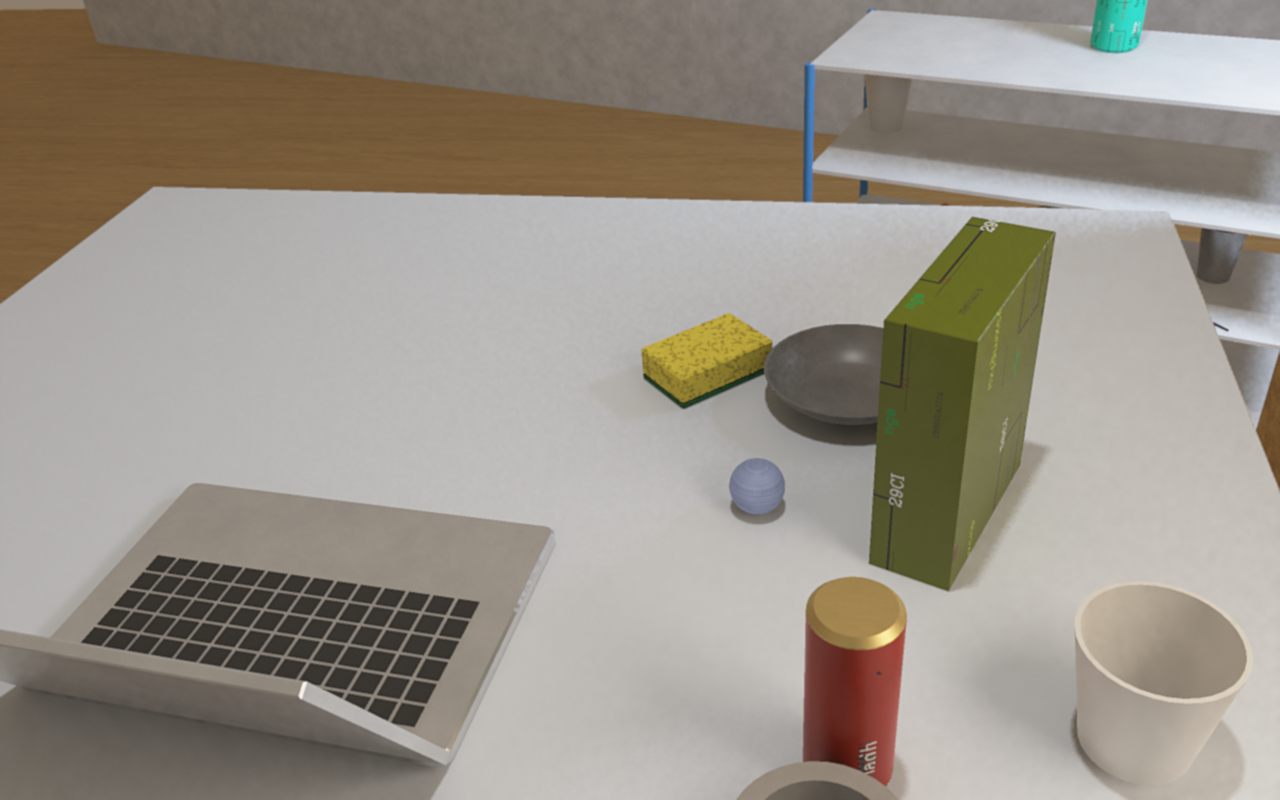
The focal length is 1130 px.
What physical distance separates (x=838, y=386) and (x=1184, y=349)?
31.6cm

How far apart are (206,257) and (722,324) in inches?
25.34

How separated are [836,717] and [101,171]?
12.796 feet

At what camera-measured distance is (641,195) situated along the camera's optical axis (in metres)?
3.400

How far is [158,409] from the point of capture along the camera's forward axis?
1052 mm

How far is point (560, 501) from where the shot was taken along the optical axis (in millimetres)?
901

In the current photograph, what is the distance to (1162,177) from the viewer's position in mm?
1696

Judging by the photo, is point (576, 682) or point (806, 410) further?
point (806, 410)

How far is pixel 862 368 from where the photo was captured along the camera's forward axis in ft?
3.344

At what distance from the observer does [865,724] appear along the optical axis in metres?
0.615

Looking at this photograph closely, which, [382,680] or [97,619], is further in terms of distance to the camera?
[97,619]

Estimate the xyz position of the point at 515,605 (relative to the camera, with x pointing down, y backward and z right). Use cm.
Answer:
(14.4, -79.2, -8.7)

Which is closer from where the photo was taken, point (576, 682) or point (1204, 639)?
point (1204, 639)

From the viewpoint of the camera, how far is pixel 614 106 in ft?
13.231

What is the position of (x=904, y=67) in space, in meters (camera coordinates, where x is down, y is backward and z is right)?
(-0.492, -1.677, 0.391)

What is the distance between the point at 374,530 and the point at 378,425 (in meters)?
0.160

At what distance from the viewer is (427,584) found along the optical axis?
81.5 centimetres
